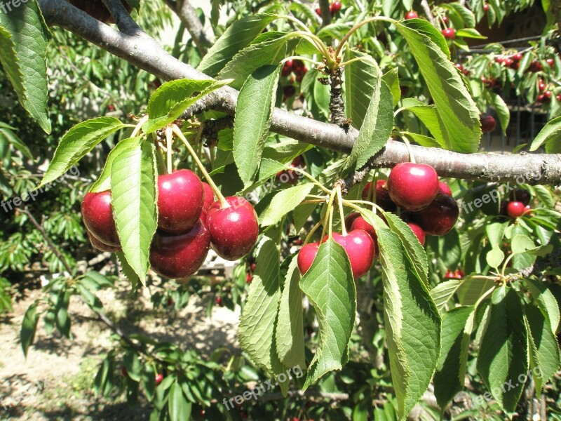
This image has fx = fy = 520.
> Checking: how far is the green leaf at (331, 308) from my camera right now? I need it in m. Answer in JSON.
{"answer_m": 0.198}
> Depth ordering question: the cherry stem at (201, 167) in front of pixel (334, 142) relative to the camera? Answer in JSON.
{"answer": true}
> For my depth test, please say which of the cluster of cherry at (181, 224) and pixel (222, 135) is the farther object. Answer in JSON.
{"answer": "pixel (222, 135)"}
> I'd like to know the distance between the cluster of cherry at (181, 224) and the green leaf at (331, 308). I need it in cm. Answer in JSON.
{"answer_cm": 6.5}
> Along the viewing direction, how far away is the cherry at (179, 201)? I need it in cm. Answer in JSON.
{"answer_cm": 18.7}
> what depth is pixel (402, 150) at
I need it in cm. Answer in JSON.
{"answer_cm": 25.5}
